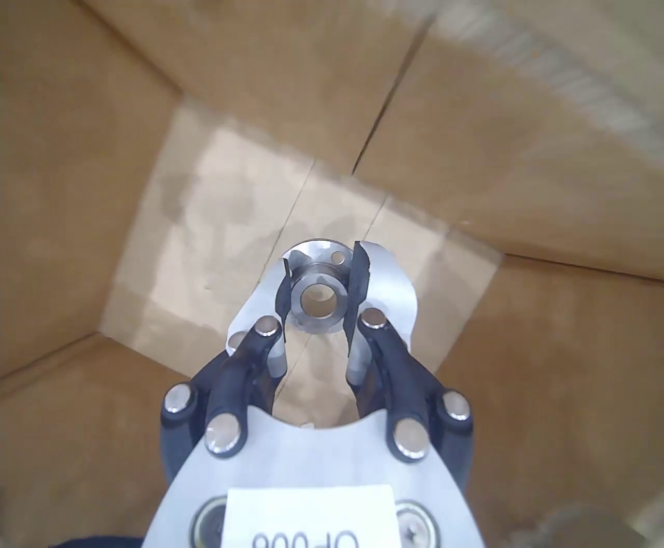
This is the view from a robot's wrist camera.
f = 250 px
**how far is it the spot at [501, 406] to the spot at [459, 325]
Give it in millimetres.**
76

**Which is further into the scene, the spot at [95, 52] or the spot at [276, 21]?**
spot at [95, 52]

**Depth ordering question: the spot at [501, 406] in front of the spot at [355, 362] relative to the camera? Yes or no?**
No

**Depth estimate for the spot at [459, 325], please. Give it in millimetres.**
213

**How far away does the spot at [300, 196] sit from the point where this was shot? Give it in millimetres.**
197

